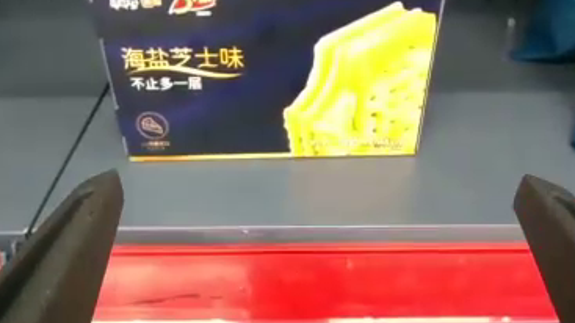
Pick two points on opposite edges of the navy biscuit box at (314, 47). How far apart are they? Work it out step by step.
Physical span ≈ 16.9 cm
Edges: (104, 51), (434, 45)
Span in the image = √((434 − 104)² + (51 − 45)²) = 330 px
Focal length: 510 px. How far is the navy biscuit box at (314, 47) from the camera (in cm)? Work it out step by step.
Distance from the camera = focal length × physical span / span in the image = 510 × 16.9 / 330 = 26.1 cm
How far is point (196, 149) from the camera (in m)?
0.29
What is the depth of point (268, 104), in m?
0.28
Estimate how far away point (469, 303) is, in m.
0.25
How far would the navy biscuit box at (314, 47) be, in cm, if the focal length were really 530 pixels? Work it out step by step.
Distance from the camera = focal length × physical span / span in the image = 530 × 16.9 / 330 = 27.1 cm
